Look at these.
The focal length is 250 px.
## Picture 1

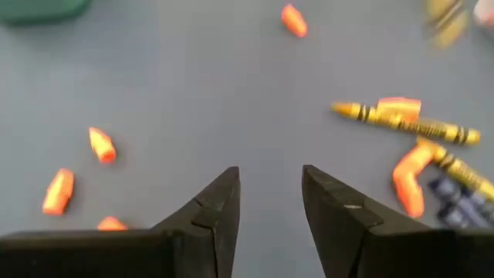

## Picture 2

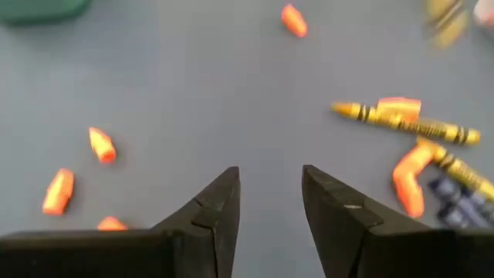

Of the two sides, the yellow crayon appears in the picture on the right.
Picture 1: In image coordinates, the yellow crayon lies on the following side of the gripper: right.
